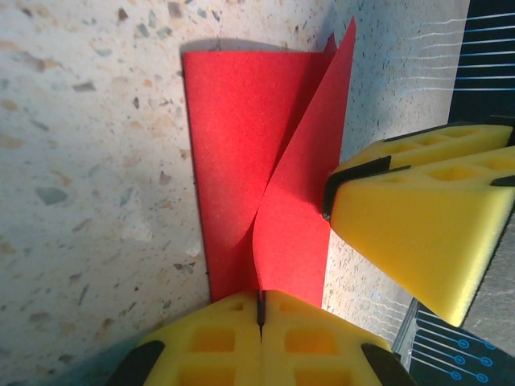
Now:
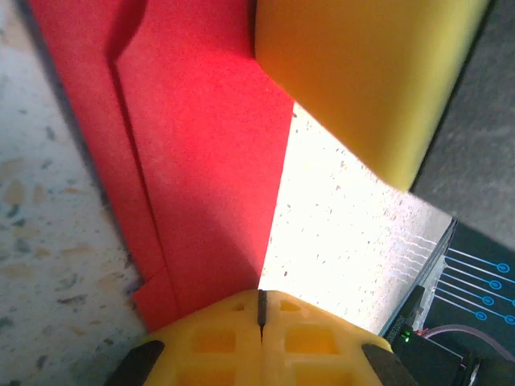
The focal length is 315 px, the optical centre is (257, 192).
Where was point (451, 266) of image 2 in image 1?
[423, 328]
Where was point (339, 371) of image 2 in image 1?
on the gripper
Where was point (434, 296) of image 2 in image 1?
[412, 358]
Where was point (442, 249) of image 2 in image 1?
[413, 312]
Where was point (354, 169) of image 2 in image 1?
[338, 289]
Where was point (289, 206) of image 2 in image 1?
hidden
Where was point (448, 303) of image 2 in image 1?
[425, 364]
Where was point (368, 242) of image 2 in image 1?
hidden
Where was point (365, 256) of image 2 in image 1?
hidden
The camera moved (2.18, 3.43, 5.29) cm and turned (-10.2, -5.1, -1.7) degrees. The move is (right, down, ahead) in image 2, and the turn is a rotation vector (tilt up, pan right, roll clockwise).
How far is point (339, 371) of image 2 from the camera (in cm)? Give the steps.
In image 1: it moves with the camera, so can't triangulate
Estimated depth: about 5.7 cm
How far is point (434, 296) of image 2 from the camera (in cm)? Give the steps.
In image 1: (412, 358)
Lens distortion: small
Without the rotation = (412, 358) rotated by (10.2, 5.1, 1.7) degrees = (431, 302)
Disparity in y = 302 - 296 = 6 px, too small to triangulate
Estimated depth: about 61.8 cm
